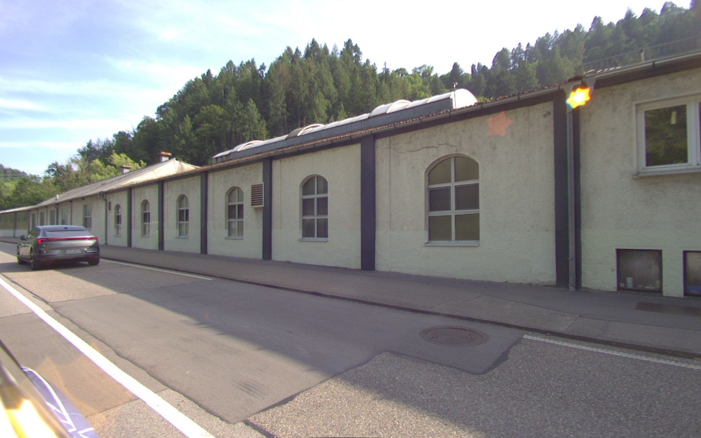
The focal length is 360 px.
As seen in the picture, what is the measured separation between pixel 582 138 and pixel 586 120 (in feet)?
1.30

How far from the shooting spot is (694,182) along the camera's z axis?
6191 mm

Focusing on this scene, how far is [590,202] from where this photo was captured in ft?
23.6

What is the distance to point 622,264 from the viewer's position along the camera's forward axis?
686 cm

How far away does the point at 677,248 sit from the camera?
6.30 meters

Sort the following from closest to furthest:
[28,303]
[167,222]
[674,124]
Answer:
[28,303]
[674,124]
[167,222]

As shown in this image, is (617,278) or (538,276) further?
(538,276)

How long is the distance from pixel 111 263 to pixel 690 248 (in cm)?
1476

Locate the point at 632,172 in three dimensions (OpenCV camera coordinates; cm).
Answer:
(533, -82, 676)

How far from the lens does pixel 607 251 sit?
698 centimetres

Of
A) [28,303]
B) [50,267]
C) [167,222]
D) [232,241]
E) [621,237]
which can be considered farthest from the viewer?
[167,222]

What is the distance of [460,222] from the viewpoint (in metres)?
9.05

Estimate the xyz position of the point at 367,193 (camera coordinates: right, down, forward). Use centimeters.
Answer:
(66, -68, 1061)

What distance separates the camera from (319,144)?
13.4 meters

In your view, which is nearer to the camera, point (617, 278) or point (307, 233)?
point (617, 278)

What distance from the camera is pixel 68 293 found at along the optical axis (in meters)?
8.46

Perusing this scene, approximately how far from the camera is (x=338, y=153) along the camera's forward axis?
38.1 ft

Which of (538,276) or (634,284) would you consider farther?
(538,276)

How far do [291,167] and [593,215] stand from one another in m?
9.26

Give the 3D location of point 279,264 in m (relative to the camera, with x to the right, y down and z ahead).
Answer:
(-2.40, 1.65, 13.40)

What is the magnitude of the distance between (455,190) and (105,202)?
88.9ft

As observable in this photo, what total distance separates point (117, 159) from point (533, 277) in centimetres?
8934

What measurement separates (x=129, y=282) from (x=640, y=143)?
12219 mm
